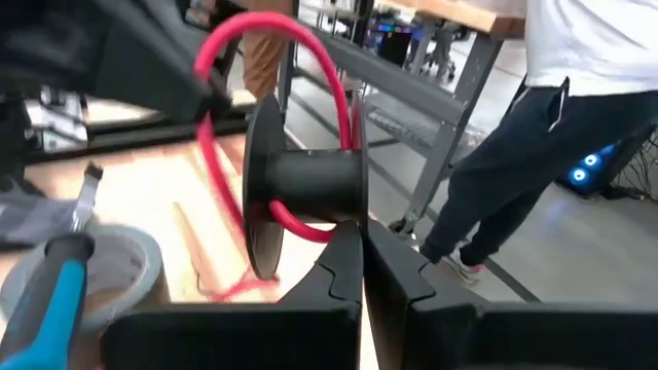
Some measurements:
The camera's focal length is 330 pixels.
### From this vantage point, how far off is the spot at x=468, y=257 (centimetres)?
141.7 centimetres

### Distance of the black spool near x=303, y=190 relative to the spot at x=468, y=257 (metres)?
1.468 metres

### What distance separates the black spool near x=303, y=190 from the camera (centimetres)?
12.1 centimetres

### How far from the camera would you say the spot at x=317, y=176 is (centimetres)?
12.0 centimetres

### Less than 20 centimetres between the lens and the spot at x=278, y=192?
yes

